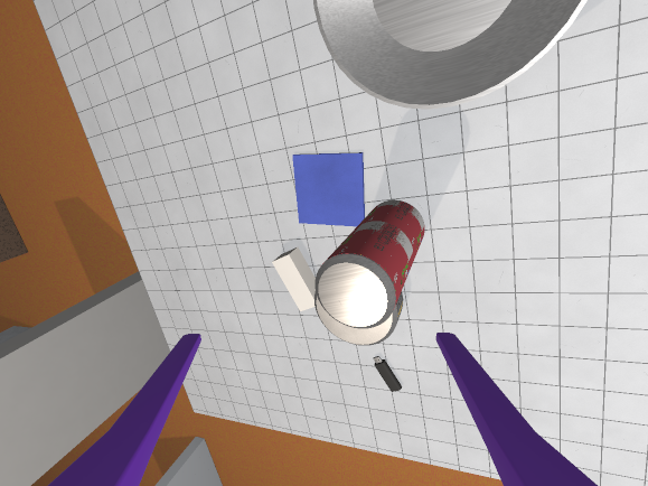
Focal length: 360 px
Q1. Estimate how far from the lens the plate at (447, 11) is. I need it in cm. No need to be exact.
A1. 26 centimeters

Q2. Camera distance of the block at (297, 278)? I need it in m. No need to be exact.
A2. 0.38 meters

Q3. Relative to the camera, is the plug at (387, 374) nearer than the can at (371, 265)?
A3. no

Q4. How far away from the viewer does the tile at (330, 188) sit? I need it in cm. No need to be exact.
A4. 34 centimeters

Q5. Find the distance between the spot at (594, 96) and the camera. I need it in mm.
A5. 253 millimeters

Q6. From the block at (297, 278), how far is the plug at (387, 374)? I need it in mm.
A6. 146 millimeters

